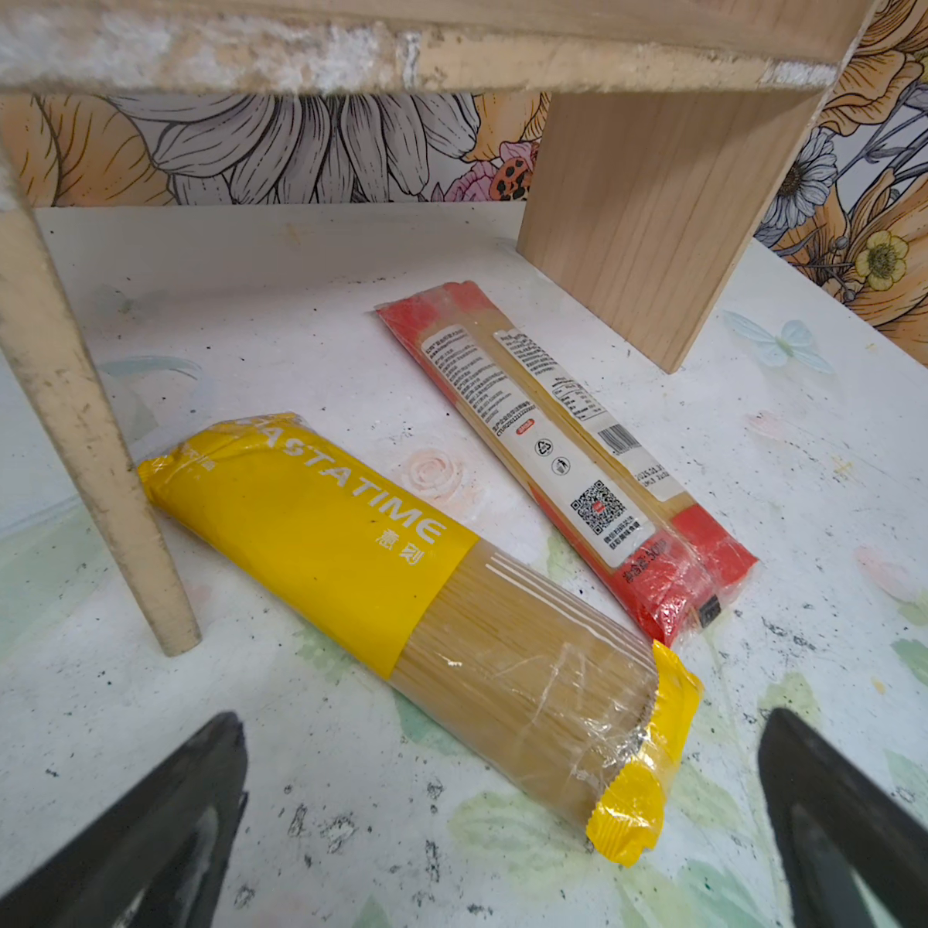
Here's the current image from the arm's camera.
Q: What distance is there between the red-ended pack at [656, 546] and the white label at [552, 458], in centimeters?
A: 7.5 cm.
Q: Let me know the length of the red-ended pack at [656, 546]. Measure in centimeters.
A: 28.1 cm.
Q: How far is the white label at [552, 458] from where the picture was taken, in centimeters?
A: 31.2 cm.
Q: Camera distance of the red-ended pack at [656, 546], in centimeters?
A: 28.3 cm.
